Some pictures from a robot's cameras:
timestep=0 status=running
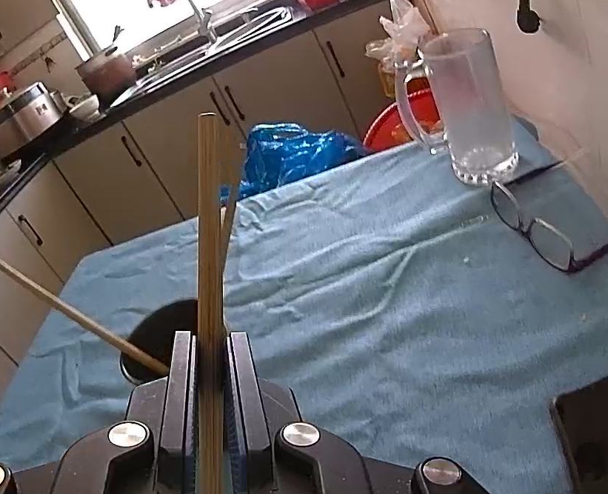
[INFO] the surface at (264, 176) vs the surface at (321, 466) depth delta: 36.4 inches
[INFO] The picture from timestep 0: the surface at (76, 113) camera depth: 62.9 inches
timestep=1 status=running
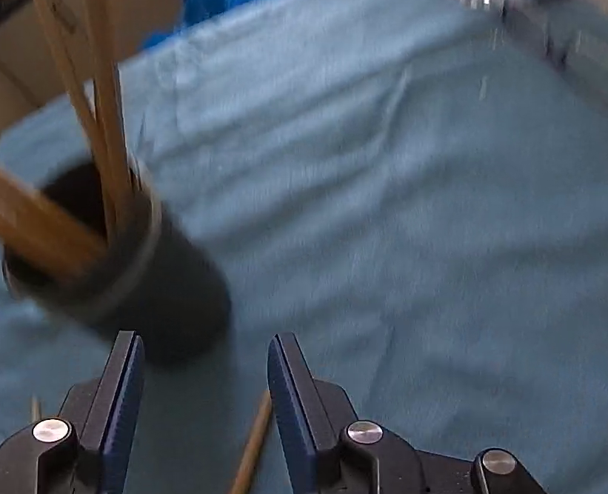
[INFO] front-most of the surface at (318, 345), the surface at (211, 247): The surface at (318, 345)
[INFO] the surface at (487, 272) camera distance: 8.4 inches
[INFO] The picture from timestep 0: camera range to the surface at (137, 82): 70.8 inches
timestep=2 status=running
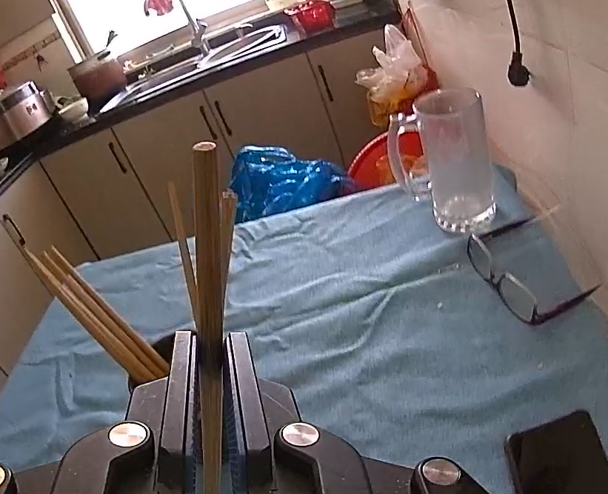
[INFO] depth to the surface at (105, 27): 71.7 inches
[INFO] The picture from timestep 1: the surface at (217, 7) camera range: 29.2 inches
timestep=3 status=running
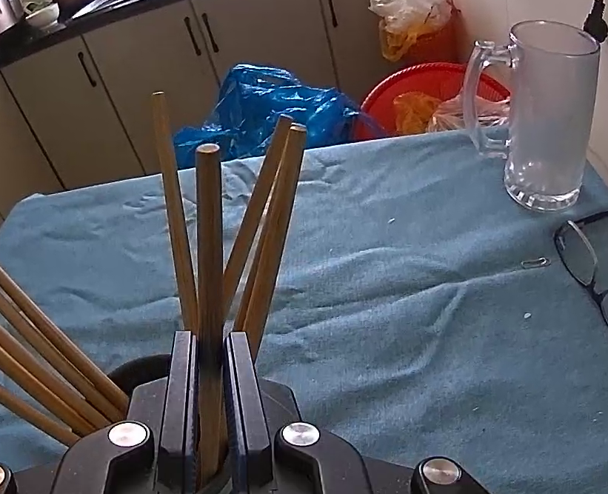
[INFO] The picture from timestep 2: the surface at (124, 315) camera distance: 22.8 inches
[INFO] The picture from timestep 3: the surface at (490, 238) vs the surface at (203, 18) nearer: The surface at (490, 238)
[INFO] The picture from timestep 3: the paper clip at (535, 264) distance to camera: 13.2 inches
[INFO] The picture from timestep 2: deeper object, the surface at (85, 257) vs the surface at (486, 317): The surface at (85, 257)
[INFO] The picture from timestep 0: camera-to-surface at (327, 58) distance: 53.9 inches
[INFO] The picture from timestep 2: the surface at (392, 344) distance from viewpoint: 16.7 inches
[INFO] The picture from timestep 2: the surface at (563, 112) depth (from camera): 21.7 inches
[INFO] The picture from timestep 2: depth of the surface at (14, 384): 19.9 inches
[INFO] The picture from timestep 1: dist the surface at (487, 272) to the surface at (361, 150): 4.5 inches
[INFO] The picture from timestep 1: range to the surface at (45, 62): 51.3 inches
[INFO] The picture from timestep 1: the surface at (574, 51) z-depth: 10.2 inches
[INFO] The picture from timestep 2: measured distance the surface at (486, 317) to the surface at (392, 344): 3.8 inches
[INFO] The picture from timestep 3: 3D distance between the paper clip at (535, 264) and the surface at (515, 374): 4.0 inches
